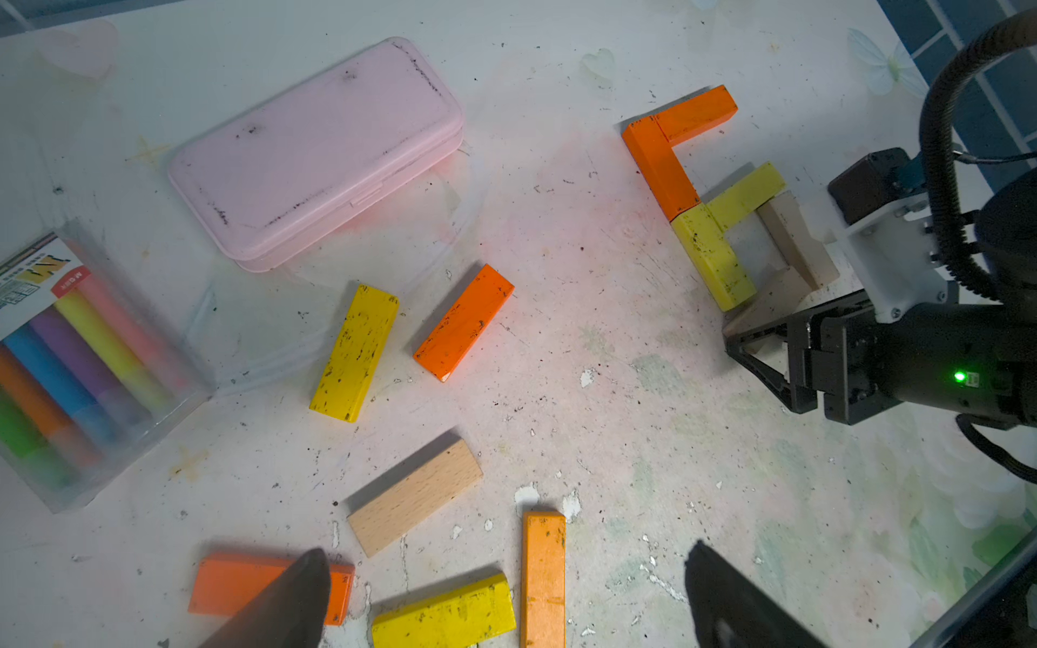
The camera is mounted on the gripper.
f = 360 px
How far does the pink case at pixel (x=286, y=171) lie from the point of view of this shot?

I'd say 25.1 cm.

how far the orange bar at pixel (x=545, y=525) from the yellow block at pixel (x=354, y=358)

Approximately 17.2 cm.

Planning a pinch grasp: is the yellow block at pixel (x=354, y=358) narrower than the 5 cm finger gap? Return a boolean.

true

